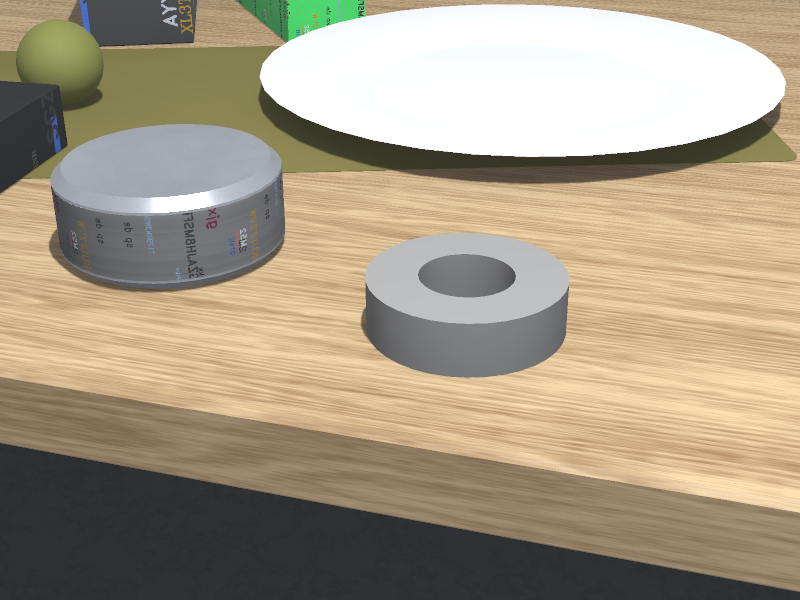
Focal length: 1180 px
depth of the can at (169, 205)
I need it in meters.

0.403

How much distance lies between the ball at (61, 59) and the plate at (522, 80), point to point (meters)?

0.236

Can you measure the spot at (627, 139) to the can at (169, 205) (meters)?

0.216

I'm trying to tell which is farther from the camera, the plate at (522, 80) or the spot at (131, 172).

plate at (522, 80)

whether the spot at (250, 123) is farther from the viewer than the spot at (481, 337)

yes

